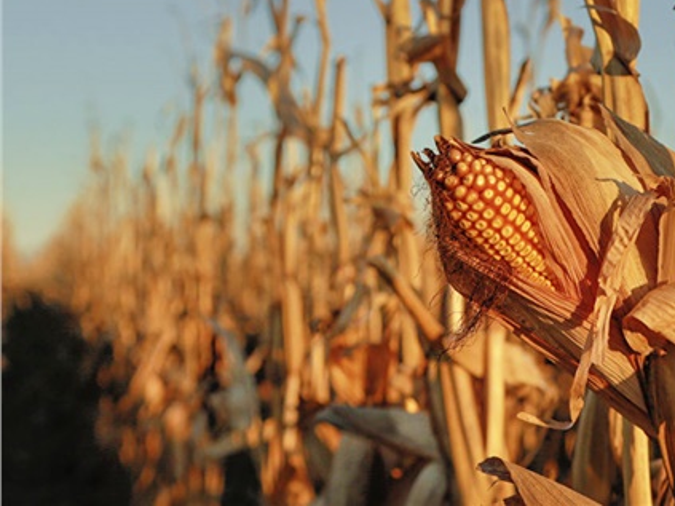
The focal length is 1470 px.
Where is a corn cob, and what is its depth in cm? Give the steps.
Location: (485, 206)
Endpoints: (428, 149), (552, 288)
Size in the image = √((552 − 428)² + (288 − 149)²) = 186 px
Physical size ≈ 9.5 cm
Distance = focal length × physical size ÷ size in the image = 1470 × 9.5 ÷ 186 = 75.1 cm
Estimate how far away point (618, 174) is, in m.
0.76
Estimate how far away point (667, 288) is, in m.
0.75
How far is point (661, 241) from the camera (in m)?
0.76
